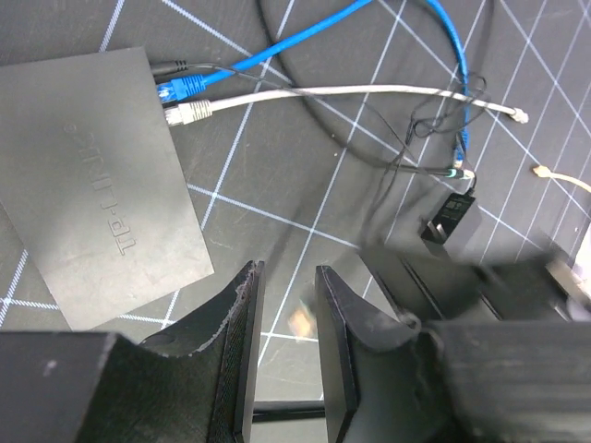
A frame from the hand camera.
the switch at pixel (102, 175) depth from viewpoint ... 21.6 centimeters.
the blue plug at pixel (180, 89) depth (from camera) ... 23.8 centimeters.
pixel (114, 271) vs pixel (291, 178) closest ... Pixel (114, 271).
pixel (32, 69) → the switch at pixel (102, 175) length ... 6.3 centimeters.
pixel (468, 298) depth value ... 21.2 centimeters.
